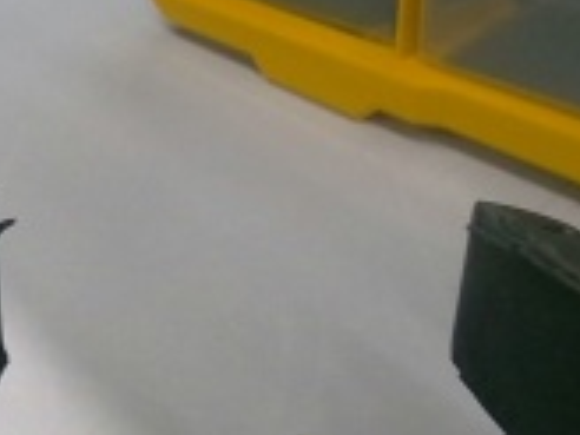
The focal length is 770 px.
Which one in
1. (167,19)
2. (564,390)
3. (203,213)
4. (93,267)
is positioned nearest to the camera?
(564,390)

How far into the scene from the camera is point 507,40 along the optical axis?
242 mm

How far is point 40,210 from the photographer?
251 millimetres

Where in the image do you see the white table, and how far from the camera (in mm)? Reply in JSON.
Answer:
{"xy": [164, 221], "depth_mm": 246}

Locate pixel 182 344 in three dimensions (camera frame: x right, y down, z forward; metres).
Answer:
(-0.029, 0.034, 0.204)

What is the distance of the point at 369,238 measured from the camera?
0.780 feet

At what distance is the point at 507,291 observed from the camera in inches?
3.82

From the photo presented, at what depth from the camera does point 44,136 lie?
28.9cm

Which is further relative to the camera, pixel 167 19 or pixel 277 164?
pixel 167 19

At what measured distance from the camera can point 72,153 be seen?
0.278m

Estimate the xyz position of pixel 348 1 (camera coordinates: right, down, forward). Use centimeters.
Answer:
(1.9, -7.6, 28.1)

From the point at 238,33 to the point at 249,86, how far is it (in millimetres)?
22

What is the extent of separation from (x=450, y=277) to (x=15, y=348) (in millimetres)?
122

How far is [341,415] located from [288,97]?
15.1 cm

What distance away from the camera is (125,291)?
0.220m

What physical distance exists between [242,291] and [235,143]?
7.8 centimetres

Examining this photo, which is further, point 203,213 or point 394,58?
point 394,58

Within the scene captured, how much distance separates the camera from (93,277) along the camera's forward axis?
0.225 m
